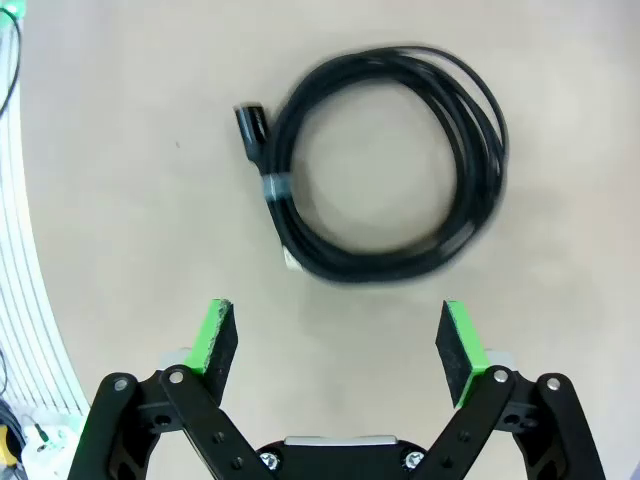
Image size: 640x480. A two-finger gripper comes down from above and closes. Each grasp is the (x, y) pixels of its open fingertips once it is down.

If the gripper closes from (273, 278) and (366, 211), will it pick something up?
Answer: Yes

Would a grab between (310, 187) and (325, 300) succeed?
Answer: No

